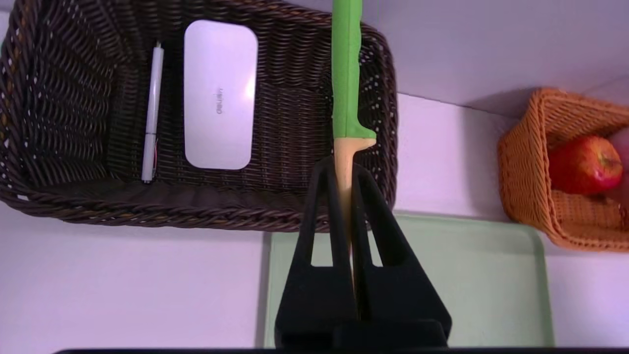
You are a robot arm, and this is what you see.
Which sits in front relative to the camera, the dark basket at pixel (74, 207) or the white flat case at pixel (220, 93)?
dark basket
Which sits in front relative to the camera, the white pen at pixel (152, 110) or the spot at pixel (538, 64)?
white pen at pixel (152, 110)
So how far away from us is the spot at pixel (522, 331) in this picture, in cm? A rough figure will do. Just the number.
41
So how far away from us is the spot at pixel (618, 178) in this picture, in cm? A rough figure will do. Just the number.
41
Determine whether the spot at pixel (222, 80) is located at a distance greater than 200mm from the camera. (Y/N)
Y
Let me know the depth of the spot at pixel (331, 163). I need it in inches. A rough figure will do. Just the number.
5
